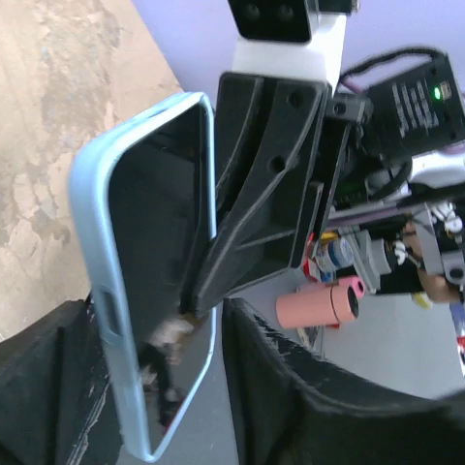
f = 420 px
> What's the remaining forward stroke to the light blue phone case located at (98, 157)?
0.008 metres
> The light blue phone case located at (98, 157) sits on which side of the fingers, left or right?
left
